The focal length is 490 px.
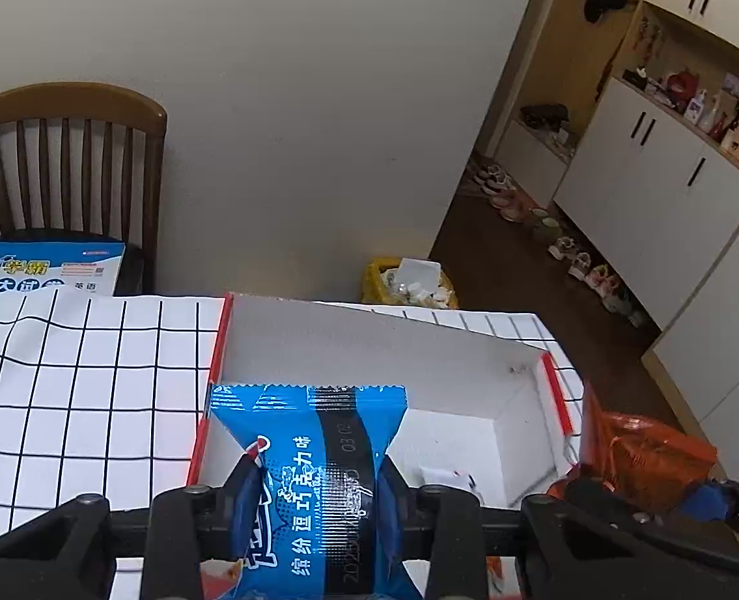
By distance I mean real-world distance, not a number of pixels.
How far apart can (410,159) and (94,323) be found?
94.1cm

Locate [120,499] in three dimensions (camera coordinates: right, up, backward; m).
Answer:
(-0.183, -0.146, -0.305)

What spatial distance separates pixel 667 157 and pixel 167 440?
7.184ft

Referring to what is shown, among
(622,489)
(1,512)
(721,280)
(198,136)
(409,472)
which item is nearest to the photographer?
(622,489)

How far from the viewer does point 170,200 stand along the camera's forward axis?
1.062 meters

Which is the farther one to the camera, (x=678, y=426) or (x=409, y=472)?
(x=678, y=426)

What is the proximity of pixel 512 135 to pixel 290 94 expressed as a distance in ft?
7.008

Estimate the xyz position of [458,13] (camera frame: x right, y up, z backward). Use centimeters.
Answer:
(21.5, 64.4, -94.8)

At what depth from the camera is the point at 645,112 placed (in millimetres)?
1864

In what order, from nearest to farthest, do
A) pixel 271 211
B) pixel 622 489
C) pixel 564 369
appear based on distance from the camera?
pixel 622 489 → pixel 564 369 → pixel 271 211

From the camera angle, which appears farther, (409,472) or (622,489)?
(409,472)

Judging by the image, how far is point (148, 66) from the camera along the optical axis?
832 mm

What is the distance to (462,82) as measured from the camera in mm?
1076

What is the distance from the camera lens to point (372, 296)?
1.349 m

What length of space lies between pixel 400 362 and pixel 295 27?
0.794m

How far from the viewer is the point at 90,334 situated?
404mm

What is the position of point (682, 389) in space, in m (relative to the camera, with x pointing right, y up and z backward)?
(1.334, -0.332, -1.722)

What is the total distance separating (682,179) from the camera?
1723 millimetres

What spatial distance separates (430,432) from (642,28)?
2.434m

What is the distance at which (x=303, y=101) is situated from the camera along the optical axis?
100.5cm

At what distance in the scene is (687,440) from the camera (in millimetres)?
179

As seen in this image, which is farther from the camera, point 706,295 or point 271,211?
point 706,295

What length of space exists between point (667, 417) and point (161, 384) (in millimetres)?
2011
